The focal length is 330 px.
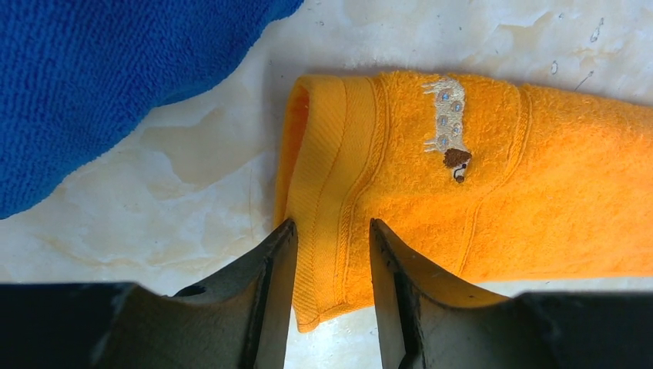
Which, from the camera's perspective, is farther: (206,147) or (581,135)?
(581,135)

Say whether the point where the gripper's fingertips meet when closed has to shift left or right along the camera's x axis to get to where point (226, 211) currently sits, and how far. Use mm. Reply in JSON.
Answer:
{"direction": "left", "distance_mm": 45}

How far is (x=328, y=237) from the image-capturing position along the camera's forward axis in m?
0.15

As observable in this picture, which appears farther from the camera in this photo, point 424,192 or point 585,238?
point 585,238

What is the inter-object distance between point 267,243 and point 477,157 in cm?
9.9

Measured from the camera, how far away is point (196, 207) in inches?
5.42

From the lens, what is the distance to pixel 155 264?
0.471 ft

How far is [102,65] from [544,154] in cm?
17.1

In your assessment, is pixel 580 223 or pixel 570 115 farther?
pixel 580 223

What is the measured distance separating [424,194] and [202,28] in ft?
0.37

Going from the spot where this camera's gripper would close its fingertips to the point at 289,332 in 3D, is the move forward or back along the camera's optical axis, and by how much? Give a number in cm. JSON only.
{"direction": "forward", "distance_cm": 3.6}

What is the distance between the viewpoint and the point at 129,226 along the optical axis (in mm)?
133

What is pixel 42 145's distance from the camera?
8.0 centimetres

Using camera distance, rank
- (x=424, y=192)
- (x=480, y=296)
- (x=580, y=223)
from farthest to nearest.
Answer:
(x=580, y=223), (x=424, y=192), (x=480, y=296)

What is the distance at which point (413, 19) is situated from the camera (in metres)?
0.13

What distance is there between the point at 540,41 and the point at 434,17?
0.06m

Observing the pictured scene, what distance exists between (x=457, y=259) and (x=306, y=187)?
0.10 meters

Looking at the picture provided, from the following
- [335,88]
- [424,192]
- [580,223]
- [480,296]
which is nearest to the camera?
[480,296]

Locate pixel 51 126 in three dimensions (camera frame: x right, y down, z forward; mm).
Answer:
(-66, -14, 77)

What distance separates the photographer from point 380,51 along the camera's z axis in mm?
132

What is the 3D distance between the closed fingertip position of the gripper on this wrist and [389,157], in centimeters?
4.0

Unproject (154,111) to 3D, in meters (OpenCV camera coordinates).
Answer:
(-0.064, -0.026, 0.118)

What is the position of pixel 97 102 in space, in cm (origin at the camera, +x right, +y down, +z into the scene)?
(-5.6, -2.0, 7.9)

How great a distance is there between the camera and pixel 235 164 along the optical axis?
135 millimetres

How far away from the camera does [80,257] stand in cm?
13.3

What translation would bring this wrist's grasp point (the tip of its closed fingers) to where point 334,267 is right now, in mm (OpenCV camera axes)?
(1, 21, 13)

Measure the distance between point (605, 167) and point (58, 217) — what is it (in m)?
0.26
